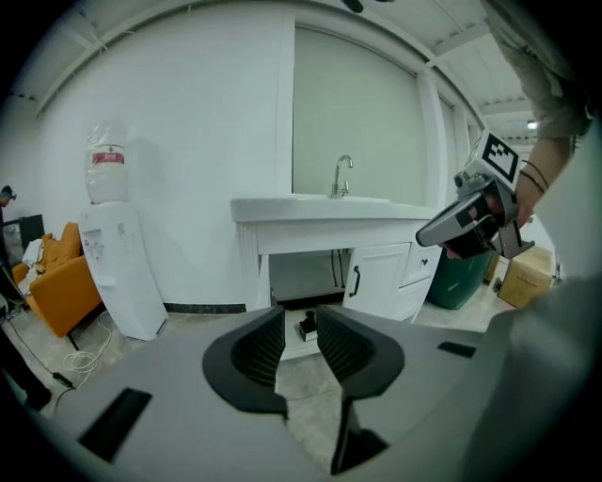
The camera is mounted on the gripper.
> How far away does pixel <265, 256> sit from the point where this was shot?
38.0 centimetres
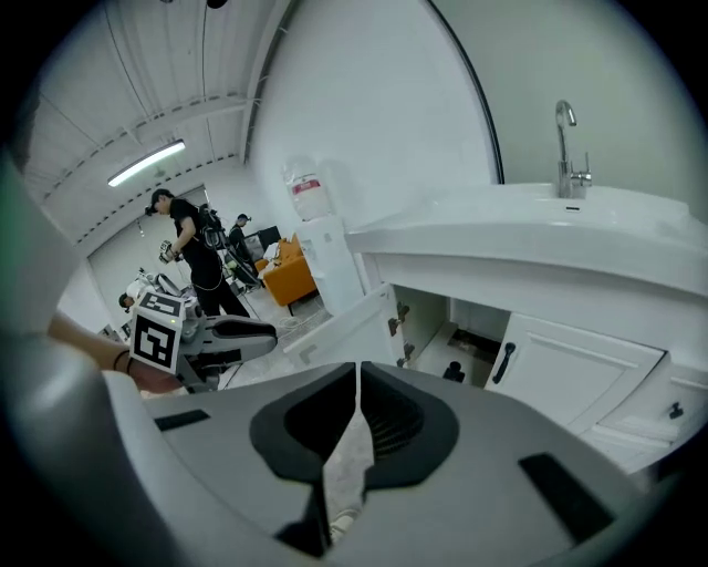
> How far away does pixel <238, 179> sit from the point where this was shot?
287.4 centimetres
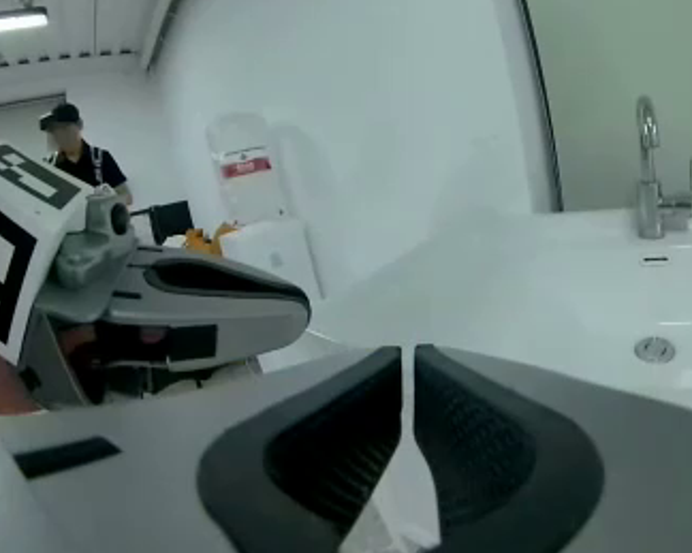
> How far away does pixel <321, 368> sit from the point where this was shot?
10.0 centimetres
